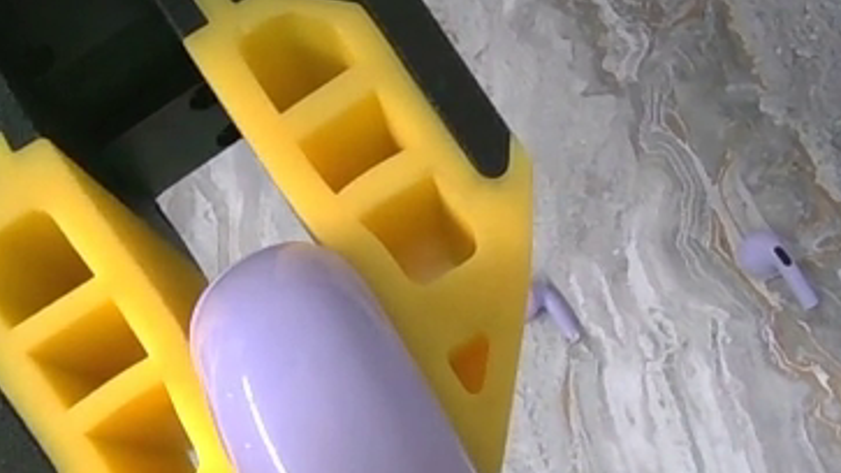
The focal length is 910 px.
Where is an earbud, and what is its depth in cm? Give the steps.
Position in the image: (763, 253)
Edges: (743, 242), (809, 284)
Size in the image = sqrt((809 - 743)**2 + (284 - 242)**2) = 78 px
True size ~ 2.6 cm
Depth = focal length * true size / size in the image = 910 * 2.6 / 78 = 30.3 cm
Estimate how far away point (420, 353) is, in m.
0.10
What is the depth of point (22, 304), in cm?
11.5
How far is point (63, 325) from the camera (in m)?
0.11
